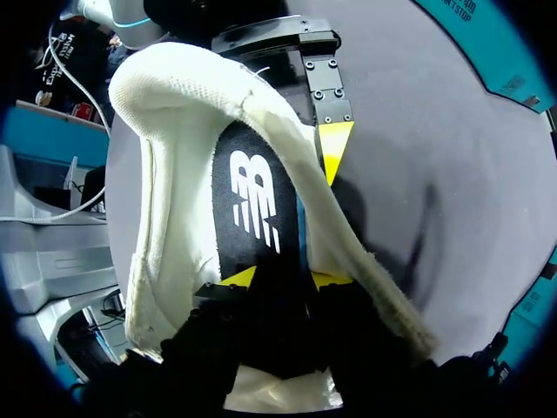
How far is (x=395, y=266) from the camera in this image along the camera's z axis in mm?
113

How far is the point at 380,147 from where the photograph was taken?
12.0cm

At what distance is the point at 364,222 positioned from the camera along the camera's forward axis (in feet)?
0.400

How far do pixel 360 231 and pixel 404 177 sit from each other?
53mm

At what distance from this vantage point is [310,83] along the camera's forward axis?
8.9 cm

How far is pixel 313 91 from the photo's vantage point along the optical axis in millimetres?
90

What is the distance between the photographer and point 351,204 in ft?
0.410

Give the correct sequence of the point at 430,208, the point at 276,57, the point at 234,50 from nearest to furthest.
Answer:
the point at 234,50 → the point at 430,208 → the point at 276,57

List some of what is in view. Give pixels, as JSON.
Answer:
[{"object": "black insole", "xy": [253, 200]}]

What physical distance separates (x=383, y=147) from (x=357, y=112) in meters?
0.034

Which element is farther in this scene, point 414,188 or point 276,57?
point 276,57

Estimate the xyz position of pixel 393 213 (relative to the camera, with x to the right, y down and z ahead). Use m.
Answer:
(0.081, 0.010, 0.116)

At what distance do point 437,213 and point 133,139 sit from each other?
37.6cm

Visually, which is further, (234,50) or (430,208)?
(430,208)

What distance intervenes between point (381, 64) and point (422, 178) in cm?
11.2

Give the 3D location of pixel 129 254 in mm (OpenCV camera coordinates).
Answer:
(-228, 81, 195)

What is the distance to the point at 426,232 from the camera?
4.24 inches

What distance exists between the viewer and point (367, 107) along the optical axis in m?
0.123
